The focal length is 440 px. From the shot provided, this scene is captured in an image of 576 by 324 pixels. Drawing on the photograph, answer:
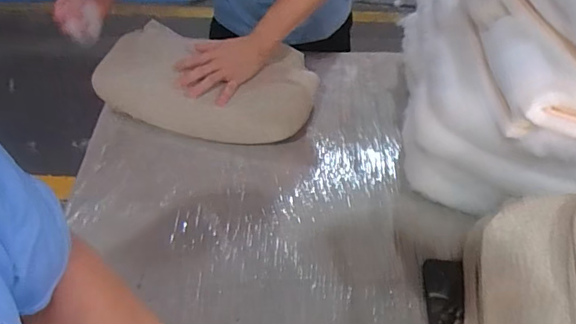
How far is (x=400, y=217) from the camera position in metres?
0.798

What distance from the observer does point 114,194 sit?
30.76 inches

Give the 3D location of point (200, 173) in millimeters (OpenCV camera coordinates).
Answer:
(-161, 21, 818)

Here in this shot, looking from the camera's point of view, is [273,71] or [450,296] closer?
[450,296]

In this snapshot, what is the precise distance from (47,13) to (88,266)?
252.9 centimetres

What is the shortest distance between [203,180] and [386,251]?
34.3 centimetres

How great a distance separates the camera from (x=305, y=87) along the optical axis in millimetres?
883

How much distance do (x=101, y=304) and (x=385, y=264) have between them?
451 millimetres

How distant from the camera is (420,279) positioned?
68.8cm

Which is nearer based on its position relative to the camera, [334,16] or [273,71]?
[273,71]

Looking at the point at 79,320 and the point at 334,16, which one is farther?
the point at 334,16

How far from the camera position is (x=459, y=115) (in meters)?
0.655

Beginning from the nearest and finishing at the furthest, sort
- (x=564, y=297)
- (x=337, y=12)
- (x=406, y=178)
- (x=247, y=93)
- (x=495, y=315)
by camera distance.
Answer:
(x=564, y=297)
(x=495, y=315)
(x=406, y=178)
(x=247, y=93)
(x=337, y=12)

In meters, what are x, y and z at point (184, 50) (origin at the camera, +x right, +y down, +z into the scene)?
(-0.217, -0.233, 0.927)

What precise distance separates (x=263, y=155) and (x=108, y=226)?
11.90 inches

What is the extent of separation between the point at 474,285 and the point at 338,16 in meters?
0.671

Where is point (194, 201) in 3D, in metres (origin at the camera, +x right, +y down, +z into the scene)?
(-0.164, 0.070, 0.781)

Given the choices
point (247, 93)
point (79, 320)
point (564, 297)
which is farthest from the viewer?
point (247, 93)

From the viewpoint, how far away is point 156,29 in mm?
978

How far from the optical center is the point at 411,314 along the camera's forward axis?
66.1 centimetres

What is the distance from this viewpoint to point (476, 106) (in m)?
0.632

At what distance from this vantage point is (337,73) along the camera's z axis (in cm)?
104.5

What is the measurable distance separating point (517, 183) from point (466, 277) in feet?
0.542
